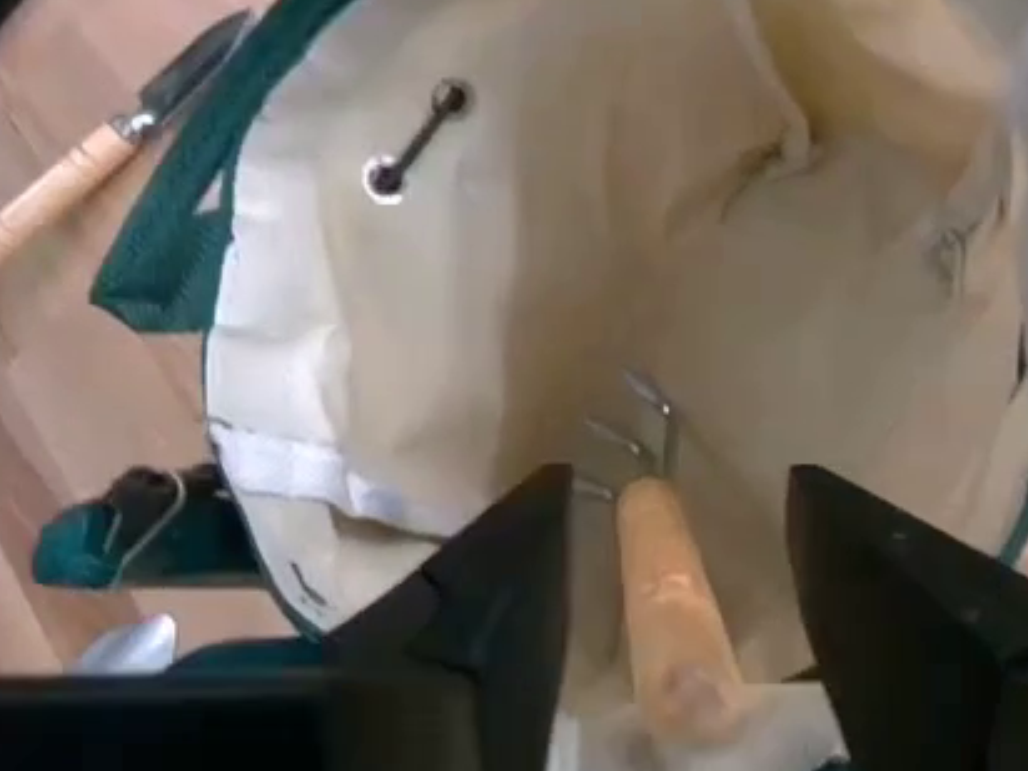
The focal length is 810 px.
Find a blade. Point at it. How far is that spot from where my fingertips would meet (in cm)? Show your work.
Where the fingertips would meet: at (696, 491), depth ≈ 10.9 cm
Blade: at (193, 66), depth ≈ 36.9 cm
Forward = object depth − fingertip depth = 36.9 − 10.9 = 26.0 cm
Right of the fingertips ≈ -20.6 cm
Down from the fingertips ≈ -15.1 cm
Distance = √(forward² + right² + down²) = √(26.0² + (-20.6)² + (-15.1)²) = 36.4 cm
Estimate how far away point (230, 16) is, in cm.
37.0
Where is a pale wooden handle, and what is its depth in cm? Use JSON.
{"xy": [106, 150], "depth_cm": 36.6}
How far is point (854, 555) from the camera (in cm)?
8.3
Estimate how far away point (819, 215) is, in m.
0.259
